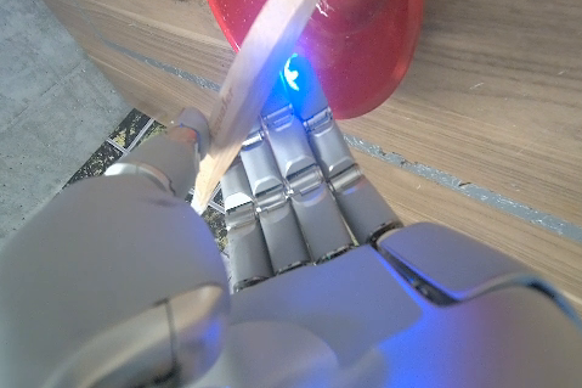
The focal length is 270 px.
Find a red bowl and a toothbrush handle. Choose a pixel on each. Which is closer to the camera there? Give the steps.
Red bowl: pixel (365, 40), depth ≈ 19.5 cm
Toothbrush handle: pixel (249, 83), depth ≈ 11.1 cm
Compare the depths: 11.1 < 19.5
Answer: toothbrush handle
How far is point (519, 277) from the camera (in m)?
0.06
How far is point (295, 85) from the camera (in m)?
0.12
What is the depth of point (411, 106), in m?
0.24
